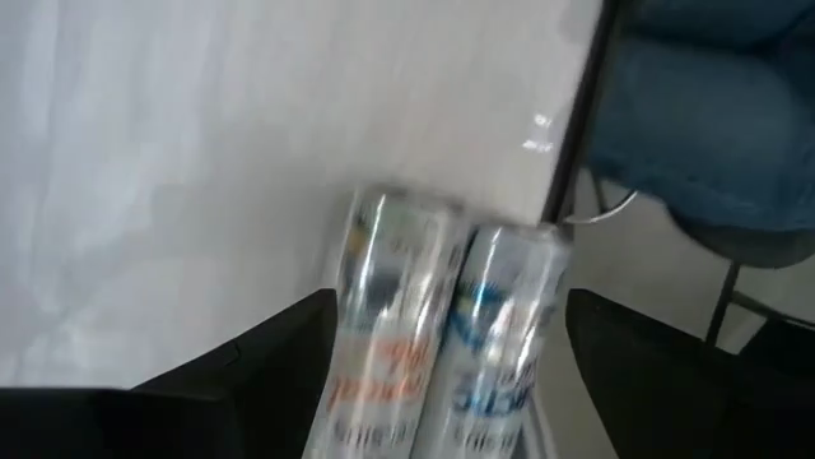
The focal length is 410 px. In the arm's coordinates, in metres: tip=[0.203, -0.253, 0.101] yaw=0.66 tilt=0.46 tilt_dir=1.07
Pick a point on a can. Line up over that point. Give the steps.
Can: pixel (481, 384)
Going straight down, the gripper lands at: (368, 254)
Offset right in the picture: about 0.049 m
Offset up in the picture: about -0.064 m
Picture right, in the arm's axes = (cos(yaw), sin(yaw)) = (cos(0.66), sin(0.66)) = (0.790, 0.613)
Picture up, in the arm's axes = (-sin(yaw), cos(yaw)) = (-0.613, 0.790)
Move = offset right * picture right + offset up * picture up = 0.049 * (0.790, 0.613) + (-0.064) * (-0.613, 0.790) = (0.078, -0.021) m
Goal = tip + move = (0.203, -0.253) + (0.078, -0.021) = (0.281, -0.274) m
Length of the move = sqrt(0.078^2 + (-0.021)^2) = 0.081 m
Lined up already (within 0.02 m)? 0.081 >= 0.02, so no
